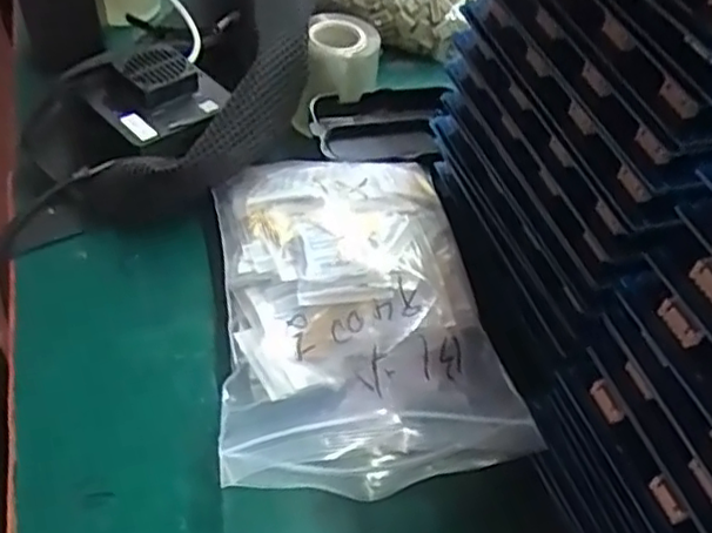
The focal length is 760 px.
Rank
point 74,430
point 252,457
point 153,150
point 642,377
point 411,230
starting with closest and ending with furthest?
point 642,377
point 252,457
point 74,430
point 411,230
point 153,150

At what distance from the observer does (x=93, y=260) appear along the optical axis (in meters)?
0.447

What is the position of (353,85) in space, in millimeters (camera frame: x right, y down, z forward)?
(-2, -118, 492)

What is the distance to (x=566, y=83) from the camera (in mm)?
319

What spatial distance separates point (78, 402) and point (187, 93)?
20.9 cm

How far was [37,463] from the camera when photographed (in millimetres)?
360

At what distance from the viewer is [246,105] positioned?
1.452 feet

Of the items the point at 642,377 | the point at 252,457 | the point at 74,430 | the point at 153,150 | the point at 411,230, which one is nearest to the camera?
the point at 642,377

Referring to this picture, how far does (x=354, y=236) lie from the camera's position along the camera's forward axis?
15.47 inches

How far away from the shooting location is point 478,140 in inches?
16.34

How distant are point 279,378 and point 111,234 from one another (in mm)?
156

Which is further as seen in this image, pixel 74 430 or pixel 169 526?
pixel 74 430

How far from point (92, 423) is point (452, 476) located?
177mm

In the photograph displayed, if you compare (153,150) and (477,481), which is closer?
(477,481)

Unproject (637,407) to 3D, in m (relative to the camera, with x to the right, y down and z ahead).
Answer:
(0.104, 0.052, 0.279)

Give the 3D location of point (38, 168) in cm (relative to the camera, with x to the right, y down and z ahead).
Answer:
(-19.9, -6.1, 47.5)

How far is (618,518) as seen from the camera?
0.289 m

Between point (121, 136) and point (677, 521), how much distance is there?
39.1cm

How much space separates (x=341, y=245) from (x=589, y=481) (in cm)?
16.3

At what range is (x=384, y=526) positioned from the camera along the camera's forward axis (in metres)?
0.330

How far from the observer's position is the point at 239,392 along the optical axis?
1.161 ft

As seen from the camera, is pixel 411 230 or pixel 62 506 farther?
pixel 411 230

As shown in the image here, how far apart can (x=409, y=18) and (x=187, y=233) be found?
24.7cm
